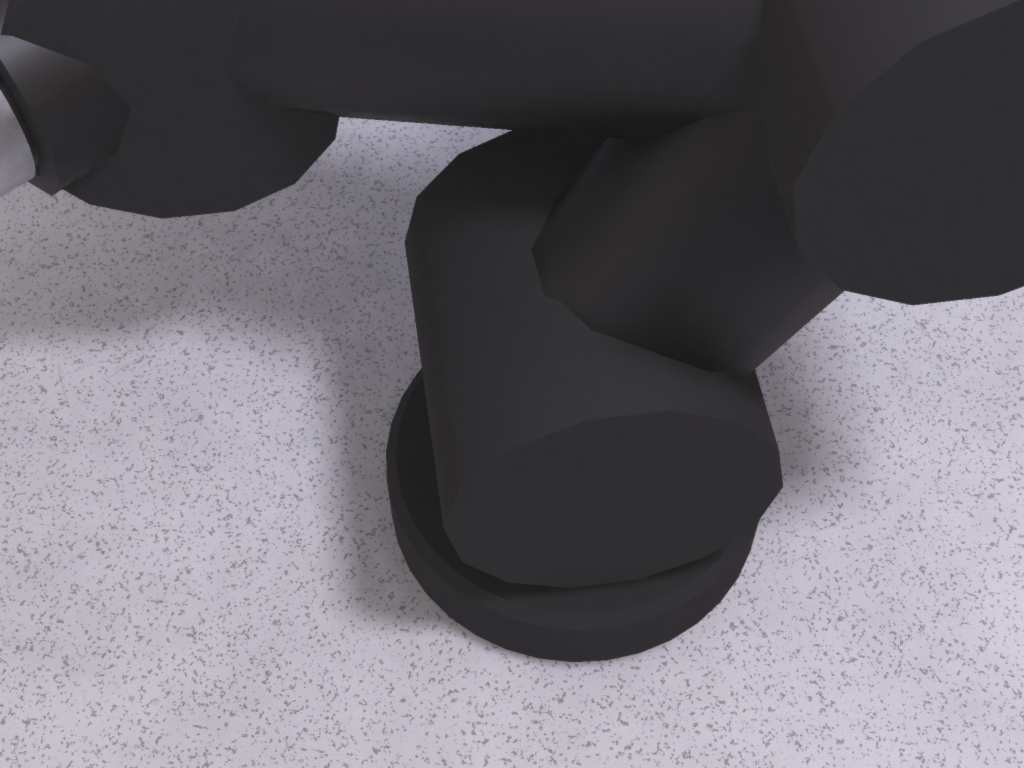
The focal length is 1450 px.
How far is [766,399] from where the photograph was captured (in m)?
0.58

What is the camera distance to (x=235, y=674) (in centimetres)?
51.6

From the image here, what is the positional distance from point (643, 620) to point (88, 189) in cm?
23.2

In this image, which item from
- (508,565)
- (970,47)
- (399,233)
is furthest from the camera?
(399,233)

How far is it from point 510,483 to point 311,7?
0.483ft

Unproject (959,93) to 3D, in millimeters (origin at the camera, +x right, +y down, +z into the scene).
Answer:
(98, -64, 317)

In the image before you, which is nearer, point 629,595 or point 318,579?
point 629,595

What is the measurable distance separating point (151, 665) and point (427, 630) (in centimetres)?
9.9

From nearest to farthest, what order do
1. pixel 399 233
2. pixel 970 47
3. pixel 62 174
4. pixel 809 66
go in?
pixel 970 47
pixel 809 66
pixel 62 174
pixel 399 233

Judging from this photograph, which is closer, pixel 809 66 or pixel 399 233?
pixel 809 66

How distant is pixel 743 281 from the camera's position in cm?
39.5

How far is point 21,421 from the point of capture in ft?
1.89

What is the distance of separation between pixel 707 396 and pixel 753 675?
0.14 meters

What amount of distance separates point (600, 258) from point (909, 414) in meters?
0.22

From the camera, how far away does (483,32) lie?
1.268ft

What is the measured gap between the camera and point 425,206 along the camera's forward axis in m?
0.48

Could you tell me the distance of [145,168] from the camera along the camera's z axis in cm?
46.2

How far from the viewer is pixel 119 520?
0.55 metres

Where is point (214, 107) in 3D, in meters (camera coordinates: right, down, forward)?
(-0.091, -0.085, 0.445)

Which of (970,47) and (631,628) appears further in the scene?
(631,628)

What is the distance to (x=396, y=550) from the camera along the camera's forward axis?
54.4 cm

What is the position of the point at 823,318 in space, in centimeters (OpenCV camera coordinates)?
(13.0, -2.7, 60.5)

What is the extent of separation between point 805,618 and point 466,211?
0.20m
